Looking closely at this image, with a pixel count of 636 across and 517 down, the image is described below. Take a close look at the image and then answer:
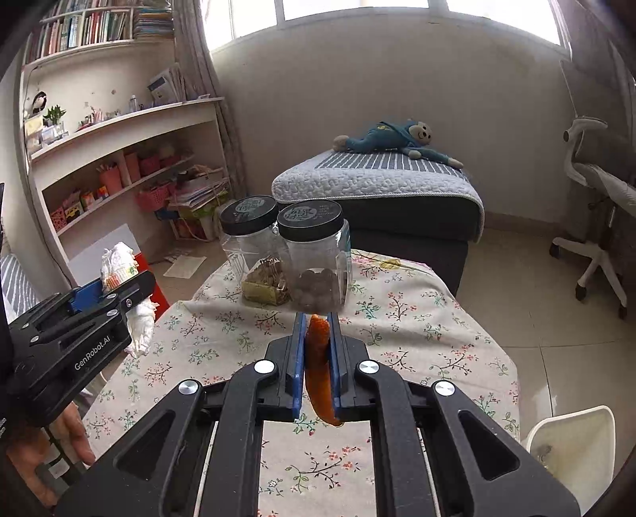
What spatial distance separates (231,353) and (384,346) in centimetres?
22.4

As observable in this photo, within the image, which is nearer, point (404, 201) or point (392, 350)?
point (392, 350)

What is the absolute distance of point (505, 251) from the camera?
86.6 centimetres

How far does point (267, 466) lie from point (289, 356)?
0.739ft

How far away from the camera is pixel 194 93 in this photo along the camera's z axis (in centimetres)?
98.3

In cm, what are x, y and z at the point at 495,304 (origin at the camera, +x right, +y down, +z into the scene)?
(58.9, 14.6, 65.3)

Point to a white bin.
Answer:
(572, 449)

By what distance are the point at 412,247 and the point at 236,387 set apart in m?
0.602

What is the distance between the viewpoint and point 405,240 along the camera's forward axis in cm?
59.9

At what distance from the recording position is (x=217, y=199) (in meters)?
1.183

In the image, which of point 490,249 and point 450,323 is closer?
point 450,323

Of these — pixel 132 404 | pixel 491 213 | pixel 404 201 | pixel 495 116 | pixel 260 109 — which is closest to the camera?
pixel 132 404

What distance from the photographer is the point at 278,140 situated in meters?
1.179

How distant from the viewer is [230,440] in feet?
0.149

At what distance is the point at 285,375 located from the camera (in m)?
0.077

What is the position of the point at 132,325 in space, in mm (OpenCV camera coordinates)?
(-129, 46, 130)

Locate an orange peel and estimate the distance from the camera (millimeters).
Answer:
(318,370), 101 millimeters

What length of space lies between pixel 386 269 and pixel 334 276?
0.139 m

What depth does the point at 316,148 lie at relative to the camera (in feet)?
3.769
